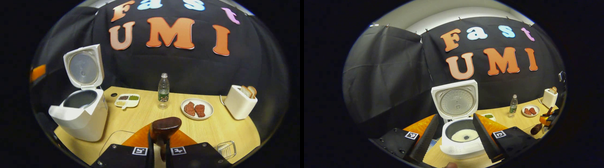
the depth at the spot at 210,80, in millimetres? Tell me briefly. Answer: The spot at 210,80 sits about 617 millimeters away.
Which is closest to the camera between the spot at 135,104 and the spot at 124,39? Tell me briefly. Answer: The nearer one is the spot at 135,104.
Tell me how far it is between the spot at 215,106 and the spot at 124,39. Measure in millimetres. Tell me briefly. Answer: About 972 millimeters.
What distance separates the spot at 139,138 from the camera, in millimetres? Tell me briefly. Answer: Its depth is about 90 millimeters.
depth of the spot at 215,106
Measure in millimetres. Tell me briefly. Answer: Its depth is about 463 millimeters.
